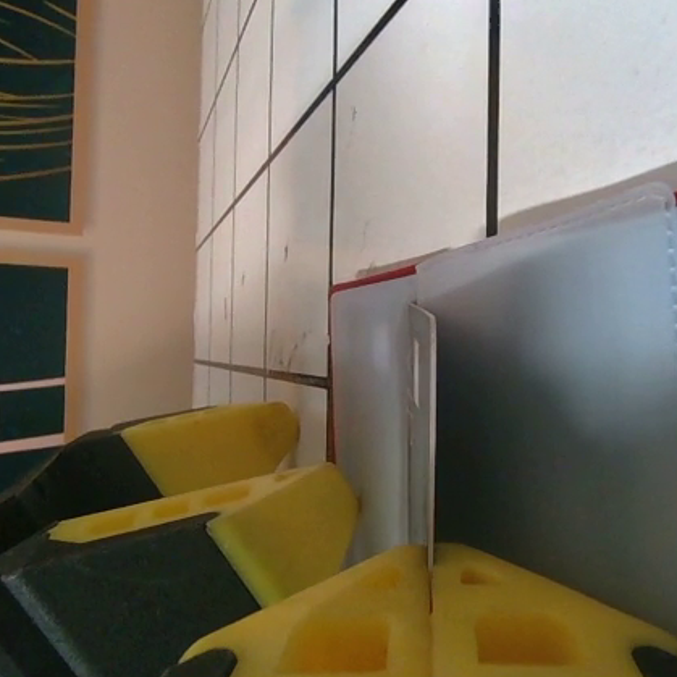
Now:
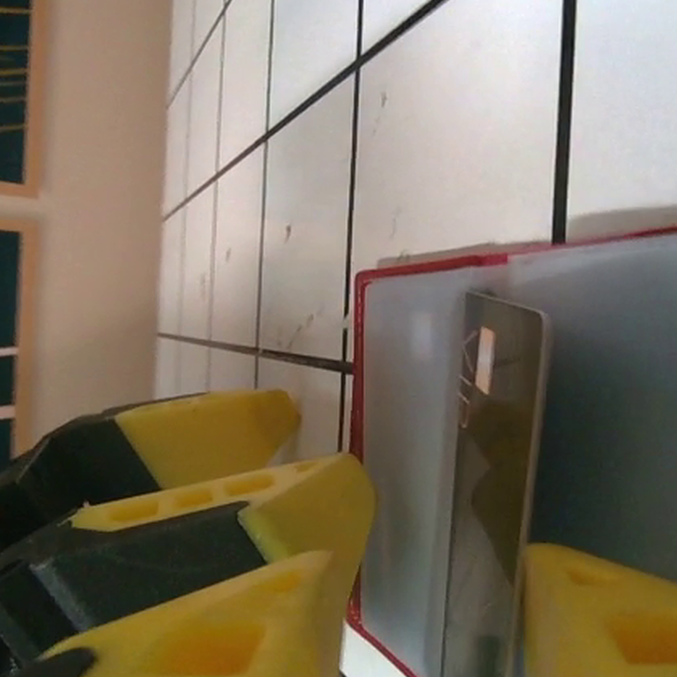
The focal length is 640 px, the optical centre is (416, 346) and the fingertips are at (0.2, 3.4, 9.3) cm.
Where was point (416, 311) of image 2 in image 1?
[374, 322]
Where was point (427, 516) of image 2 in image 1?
[393, 523]
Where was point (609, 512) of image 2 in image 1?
[524, 518]
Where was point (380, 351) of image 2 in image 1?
[346, 364]
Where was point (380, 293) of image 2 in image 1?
[343, 306]
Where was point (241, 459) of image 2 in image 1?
[241, 471]
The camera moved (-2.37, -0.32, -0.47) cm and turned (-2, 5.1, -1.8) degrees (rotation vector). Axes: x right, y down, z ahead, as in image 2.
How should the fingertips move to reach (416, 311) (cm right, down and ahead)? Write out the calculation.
Same point in image 1: (374, 322)
Lens distortion: small
Without the rotation = (374, 322) rotated by (2, -5.1, 1.8) degrees = (317, 297)
Disparity in x = 317 − 416 = -99 px
Pixels from centre = 317 − 416 = -99 px
Depth = (focal length × move right − pixels from centre × move ahead) ÷ disparity = (640 × (-2.37) − (-99) × (-0.47)) ÷ (-99) = (-1516.8 − 46.53) ÷ (-99) = -1563.33 ÷ (-99) = 15.8 cm
Right of the camera = (x − centre x) × depth ÷ focal length = (416 − 416) × 15.8 ÷ 640 = 0.0 cm
Down from the camera = (y − centre y) × depth ÷ focal length = (311 − 346) × 15.8 ÷ 640 = -0.9 cm
From the fingertips = (right, down, depth) − fingertips = (0.0, -0.9, 15.8) − (0.2, 3.4, 9.3) = (-0.2, -4.3, 6.5) cm
Between the fingers? no
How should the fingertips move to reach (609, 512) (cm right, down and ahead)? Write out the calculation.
Same point in image 1: (524, 518)
Lens distortion: small
Without the rotation = (524, 518) rotated by (2, -5.1, 1.8) degrees = (460, 495)
Disparity in x = 460 − 609 = -149 px
Pixels from centre = 460 − 416 = 44 px
Depth = (focal length × move right − pixels from centre × move ahead) ÷ disparity = (640 × (-2.37) − 44 × (-0.47)) ÷ (-149) = (-1516.8 − (-20.68)) ÷ (-149) = -1496.12 ÷ (-149) = 10.0 cm
Right of the camera = (x − centre x) × depth ÷ focal length = (609 − 416) × 10.0 ÷ 640 = 3.0 cm
Down from the camera = (y − centre y) × depth ÷ focal length = (512 − 346) × 10.0 ÷ 640 = 2.6 cm
From the fingertips = (right, down, depth) − fingertips = (3.0, 2.6, 10.0) − (0.2, 3.4, 9.3) = (2.8, -0.8, 0.7) cm
Between the fingers? maybe
